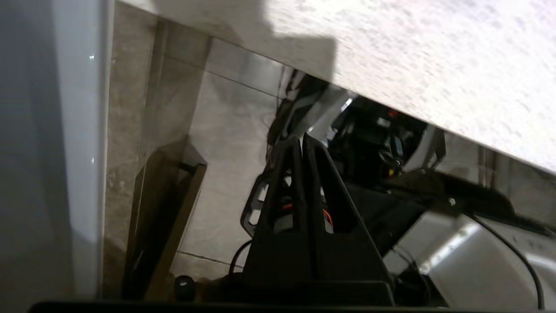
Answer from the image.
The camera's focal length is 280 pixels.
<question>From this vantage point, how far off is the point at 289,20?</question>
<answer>Approximately 0.196 meters.</answer>
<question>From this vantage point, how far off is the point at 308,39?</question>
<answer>Approximately 0.202 meters.</answer>
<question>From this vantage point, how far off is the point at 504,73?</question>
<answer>Approximately 0.218 meters.</answer>
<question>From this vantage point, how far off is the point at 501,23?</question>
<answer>Approximately 0.198 meters.</answer>
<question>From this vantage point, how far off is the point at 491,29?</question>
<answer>Approximately 0.200 meters.</answer>
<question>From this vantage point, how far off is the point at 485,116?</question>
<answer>Approximately 0.237 meters.</answer>
